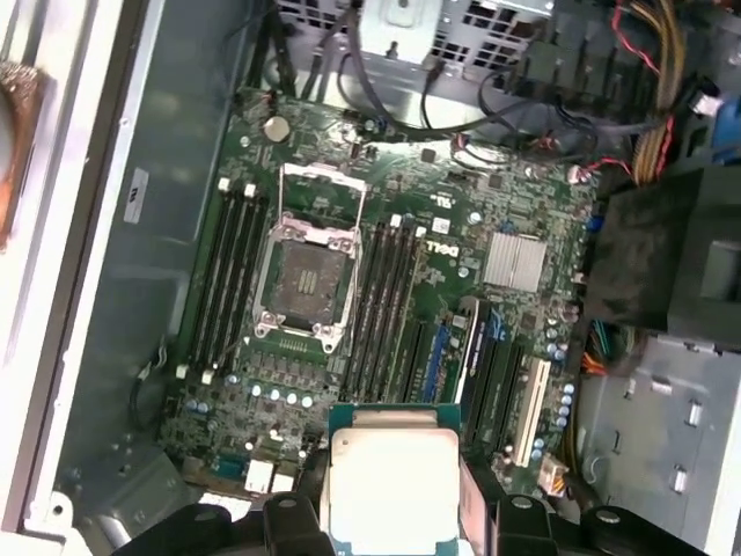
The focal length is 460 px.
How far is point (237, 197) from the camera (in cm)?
35.8
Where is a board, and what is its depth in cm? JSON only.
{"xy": [452, 231], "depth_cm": 37.4}
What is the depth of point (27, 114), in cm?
37.5
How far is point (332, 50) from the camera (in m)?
0.384
